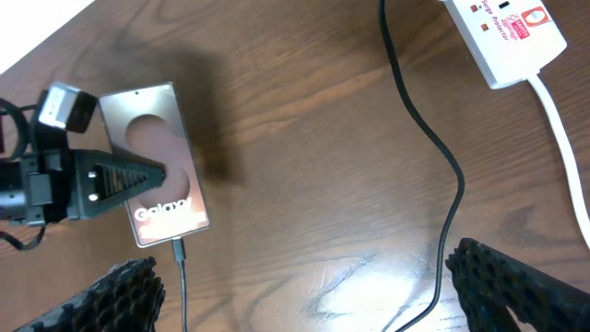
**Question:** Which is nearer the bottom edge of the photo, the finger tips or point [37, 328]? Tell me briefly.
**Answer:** Point [37, 328] is nearer the bottom of the photo than the finger tips.

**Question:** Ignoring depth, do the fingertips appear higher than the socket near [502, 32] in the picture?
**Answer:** No.

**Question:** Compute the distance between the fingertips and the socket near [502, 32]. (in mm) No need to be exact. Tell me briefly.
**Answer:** It measures 317 mm.

